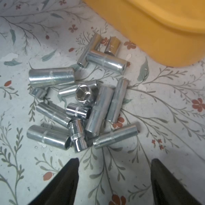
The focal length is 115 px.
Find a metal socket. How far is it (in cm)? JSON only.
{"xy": [78, 106], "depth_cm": 13.1}
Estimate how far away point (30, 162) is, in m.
0.13
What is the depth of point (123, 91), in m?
0.14
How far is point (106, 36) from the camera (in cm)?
16.5
